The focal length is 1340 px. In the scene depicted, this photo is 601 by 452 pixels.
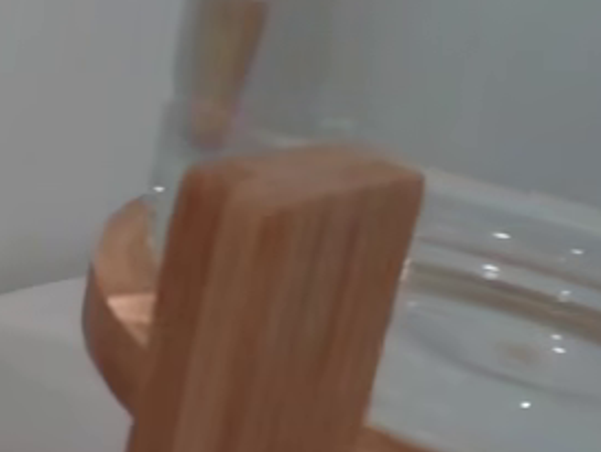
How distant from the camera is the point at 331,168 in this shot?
0.522 feet

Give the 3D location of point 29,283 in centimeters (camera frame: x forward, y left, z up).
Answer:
(47.1, 9.6, -2.0)

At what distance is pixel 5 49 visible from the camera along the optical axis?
42.2cm

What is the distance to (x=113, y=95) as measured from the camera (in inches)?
18.50

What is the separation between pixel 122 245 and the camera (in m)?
0.231

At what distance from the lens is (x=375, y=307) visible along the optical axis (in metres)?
0.167

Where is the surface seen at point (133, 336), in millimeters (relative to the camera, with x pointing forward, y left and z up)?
(197, 25, -16)

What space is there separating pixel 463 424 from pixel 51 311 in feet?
0.916

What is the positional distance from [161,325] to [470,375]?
0.211 ft

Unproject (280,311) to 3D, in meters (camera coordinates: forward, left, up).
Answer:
(0.152, 0.002, -0.010)

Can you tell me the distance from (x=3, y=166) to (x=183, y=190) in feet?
0.993

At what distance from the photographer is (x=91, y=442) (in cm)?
37.2

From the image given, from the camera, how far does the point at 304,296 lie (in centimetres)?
15.4

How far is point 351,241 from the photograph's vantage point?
0.518 ft

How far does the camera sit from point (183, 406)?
0.501 feet

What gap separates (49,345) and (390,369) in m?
0.244
